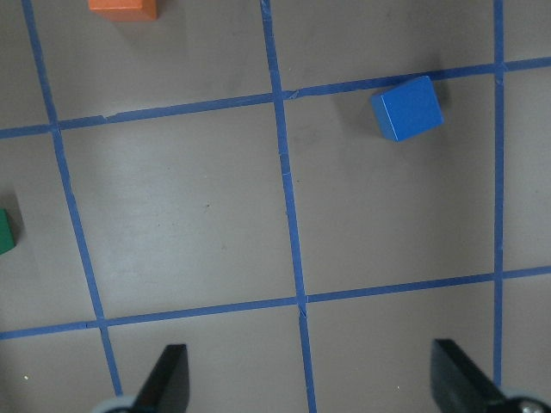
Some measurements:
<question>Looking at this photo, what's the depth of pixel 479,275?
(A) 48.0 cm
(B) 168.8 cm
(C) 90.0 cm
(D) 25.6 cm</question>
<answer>(A) 48.0 cm</answer>
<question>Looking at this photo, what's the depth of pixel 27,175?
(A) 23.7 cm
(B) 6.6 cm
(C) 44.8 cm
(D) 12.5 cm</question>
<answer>(C) 44.8 cm</answer>
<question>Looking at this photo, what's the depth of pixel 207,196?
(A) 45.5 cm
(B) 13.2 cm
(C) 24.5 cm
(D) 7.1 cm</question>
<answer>(A) 45.5 cm</answer>
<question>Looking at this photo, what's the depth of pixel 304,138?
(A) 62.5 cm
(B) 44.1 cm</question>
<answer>(B) 44.1 cm</answer>
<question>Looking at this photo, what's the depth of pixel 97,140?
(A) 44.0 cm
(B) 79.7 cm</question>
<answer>(A) 44.0 cm</answer>
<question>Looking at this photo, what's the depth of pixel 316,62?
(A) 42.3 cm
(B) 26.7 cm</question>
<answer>(A) 42.3 cm</answer>
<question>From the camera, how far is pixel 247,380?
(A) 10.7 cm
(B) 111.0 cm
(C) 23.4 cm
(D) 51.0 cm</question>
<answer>(D) 51.0 cm</answer>
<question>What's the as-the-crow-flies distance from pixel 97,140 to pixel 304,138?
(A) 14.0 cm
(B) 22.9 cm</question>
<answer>(B) 22.9 cm</answer>
